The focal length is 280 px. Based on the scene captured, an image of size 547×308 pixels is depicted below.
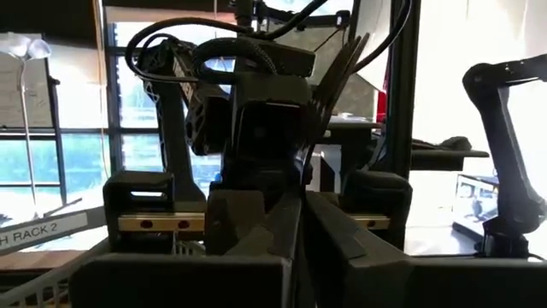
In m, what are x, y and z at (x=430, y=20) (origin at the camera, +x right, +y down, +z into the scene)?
(1.306, -1.154, 2.320)

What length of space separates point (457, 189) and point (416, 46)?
2618 millimetres

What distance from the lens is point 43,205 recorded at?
104.13 inches

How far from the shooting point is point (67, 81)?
8.343 ft

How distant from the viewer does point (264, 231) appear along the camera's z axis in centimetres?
7.0

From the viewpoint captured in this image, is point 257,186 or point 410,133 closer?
point 257,186

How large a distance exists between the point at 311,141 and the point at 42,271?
592 mm

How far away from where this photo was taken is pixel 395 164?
0.45 m

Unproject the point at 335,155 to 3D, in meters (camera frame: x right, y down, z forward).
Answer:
(0.197, -0.004, 0.921)

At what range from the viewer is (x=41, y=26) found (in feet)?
7.95

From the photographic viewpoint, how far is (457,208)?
259.1 cm

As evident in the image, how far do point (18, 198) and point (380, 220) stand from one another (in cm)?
350.5

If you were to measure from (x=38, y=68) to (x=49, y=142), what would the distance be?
26.47 inches

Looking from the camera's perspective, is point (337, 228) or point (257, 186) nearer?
point (337, 228)

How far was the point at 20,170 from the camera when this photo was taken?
2581mm

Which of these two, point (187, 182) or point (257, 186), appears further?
point (187, 182)

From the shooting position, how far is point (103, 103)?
265.8 centimetres
